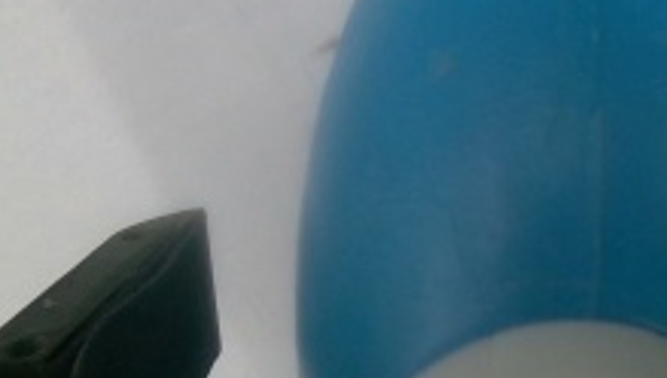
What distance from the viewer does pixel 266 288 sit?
0.26 metres

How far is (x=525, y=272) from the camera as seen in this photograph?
0.04 meters

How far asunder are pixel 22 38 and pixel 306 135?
0.10m

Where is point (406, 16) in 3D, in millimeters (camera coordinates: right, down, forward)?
(7, -15, 59)

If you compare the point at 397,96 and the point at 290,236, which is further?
the point at 290,236

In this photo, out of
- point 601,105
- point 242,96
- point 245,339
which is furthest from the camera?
point 245,339

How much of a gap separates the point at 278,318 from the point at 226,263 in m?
0.03

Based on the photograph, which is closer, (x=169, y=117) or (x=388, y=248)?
(x=388, y=248)

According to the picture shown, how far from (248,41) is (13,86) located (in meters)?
0.09

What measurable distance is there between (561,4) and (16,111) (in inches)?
9.51

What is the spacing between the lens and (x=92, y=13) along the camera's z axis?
23.5 cm

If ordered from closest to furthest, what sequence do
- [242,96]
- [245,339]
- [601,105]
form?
[601,105]
[242,96]
[245,339]

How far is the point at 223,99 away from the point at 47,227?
92 millimetres

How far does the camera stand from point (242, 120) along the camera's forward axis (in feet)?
0.77

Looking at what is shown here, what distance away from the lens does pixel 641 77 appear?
0.163 ft

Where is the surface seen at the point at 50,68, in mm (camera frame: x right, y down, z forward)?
(-97, -42, 246)

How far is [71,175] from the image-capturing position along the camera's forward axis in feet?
0.85

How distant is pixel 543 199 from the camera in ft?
0.16

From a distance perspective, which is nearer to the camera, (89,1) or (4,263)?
(89,1)

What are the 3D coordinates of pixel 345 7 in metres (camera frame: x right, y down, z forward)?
(0.005, -0.058, 0.213)

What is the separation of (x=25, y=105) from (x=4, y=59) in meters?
0.02

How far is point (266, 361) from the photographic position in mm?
267

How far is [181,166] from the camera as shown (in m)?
0.25
